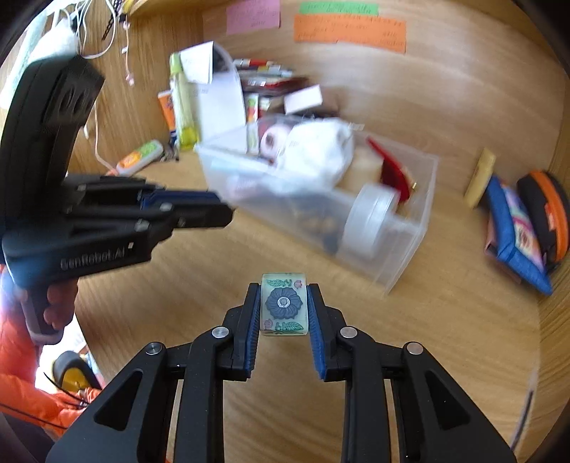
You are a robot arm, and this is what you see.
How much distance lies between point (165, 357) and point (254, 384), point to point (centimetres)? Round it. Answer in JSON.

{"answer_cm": 9}

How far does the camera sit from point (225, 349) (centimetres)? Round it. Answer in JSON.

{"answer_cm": 7}

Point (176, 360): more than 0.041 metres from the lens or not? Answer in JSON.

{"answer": true}

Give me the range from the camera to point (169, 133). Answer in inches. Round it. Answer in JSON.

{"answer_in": 17}

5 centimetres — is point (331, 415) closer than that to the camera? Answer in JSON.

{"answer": false}

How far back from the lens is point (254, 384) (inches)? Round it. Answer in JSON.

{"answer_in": 5}

